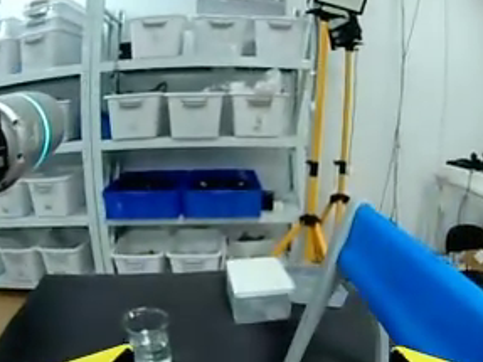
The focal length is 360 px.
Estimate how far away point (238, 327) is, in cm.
59.1
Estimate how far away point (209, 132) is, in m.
1.718
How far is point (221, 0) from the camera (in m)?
1.988
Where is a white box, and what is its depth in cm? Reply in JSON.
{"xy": [192, 110], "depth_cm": 164.7}
